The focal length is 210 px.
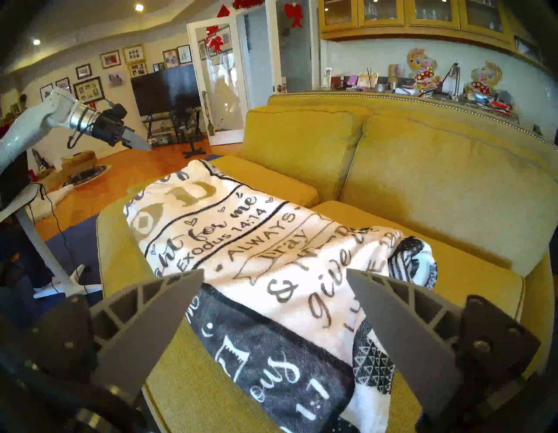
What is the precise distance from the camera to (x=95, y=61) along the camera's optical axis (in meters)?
3.267

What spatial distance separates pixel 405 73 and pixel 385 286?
238.9 cm

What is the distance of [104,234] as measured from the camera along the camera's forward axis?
24.98 inches

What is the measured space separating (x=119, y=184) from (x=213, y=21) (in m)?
2.807

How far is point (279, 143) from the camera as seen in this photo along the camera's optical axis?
0.897 metres

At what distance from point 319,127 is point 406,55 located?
1725 mm

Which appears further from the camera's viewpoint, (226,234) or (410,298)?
(226,234)

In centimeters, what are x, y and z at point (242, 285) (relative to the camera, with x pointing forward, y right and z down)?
(29.7, -4.7, 10.2)

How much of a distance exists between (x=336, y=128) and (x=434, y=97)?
1.256 m

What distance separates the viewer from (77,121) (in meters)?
0.462

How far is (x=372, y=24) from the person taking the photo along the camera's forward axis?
146.3cm

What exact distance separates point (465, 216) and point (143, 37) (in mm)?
5929

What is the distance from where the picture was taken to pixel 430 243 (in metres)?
0.462

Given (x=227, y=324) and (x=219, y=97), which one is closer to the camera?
(x=227, y=324)

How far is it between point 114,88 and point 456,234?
5.695 metres

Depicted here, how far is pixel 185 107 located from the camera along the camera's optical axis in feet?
12.954

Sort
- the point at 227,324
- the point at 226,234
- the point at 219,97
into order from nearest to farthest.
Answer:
1. the point at 227,324
2. the point at 226,234
3. the point at 219,97

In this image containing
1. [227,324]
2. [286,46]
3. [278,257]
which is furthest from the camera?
[286,46]

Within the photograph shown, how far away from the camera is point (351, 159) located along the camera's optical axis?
748mm

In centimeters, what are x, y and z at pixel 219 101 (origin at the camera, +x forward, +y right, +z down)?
(366.5, -100.1, -203.2)

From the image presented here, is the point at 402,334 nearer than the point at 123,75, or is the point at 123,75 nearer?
the point at 402,334

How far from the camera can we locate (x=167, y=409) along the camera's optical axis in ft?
0.820

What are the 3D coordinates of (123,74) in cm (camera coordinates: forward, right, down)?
(376.2, -318.8, -292.5)
